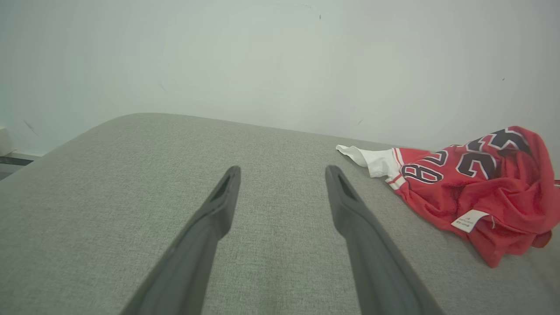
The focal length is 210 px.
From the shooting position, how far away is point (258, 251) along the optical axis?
8.18 inches

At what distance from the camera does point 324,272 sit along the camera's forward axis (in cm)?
20.1

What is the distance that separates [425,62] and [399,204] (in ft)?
1.610

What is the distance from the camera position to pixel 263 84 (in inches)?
23.38

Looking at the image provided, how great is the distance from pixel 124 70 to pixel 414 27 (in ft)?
2.577

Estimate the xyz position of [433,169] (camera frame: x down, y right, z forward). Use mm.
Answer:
(4, 217, 297)

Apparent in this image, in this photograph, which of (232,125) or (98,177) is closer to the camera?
(98,177)

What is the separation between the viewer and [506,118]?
24.83 inches

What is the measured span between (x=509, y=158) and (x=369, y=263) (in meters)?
0.303

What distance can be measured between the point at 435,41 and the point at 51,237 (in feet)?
2.688

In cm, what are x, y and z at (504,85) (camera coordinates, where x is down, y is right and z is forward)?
(-24.0, 65.4, 58.5)

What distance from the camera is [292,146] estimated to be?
15.53 inches

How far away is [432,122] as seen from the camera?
64.3 centimetres

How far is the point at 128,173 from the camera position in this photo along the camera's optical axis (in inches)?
10.78

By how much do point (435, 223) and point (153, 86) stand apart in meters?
0.721

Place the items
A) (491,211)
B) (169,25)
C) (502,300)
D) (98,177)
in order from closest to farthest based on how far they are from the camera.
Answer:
(502,300)
(491,211)
(98,177)
(169,25)

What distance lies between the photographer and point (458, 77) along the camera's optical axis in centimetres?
57.8

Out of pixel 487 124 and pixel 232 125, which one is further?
pixel 487 124

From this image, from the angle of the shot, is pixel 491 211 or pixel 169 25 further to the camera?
pixel 169 25

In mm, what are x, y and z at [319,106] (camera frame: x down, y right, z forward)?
(-180, 113, 624)

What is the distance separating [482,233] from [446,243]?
0.038m

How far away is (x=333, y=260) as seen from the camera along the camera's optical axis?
0.211 m

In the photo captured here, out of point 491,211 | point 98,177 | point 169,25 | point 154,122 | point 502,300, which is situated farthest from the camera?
point 169,25
